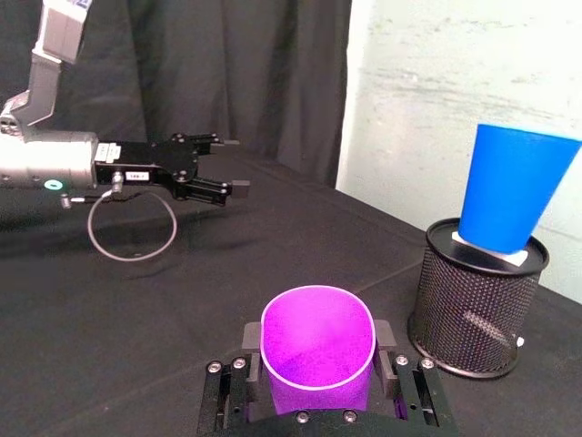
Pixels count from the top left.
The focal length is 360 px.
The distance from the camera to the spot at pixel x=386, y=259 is 43.4 cm.
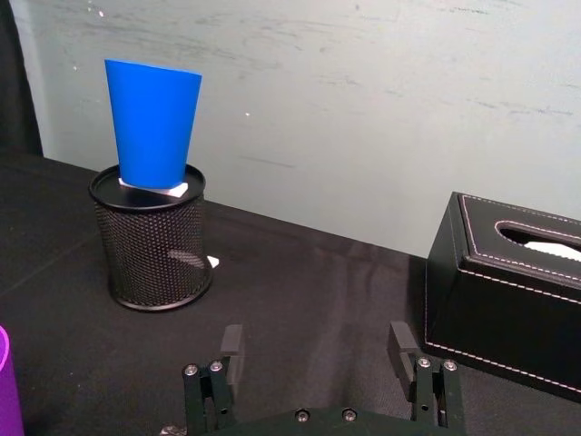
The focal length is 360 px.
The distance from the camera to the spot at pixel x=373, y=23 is 57.8 cm.
